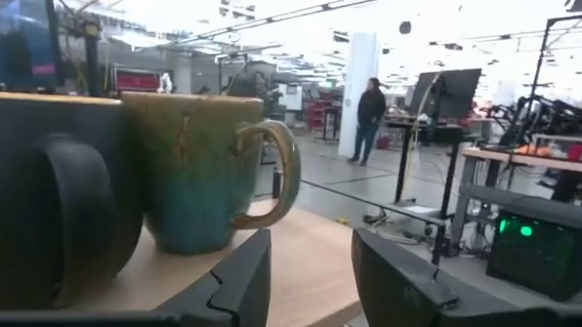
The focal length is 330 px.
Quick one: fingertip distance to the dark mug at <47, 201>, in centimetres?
It's 11.3cm.

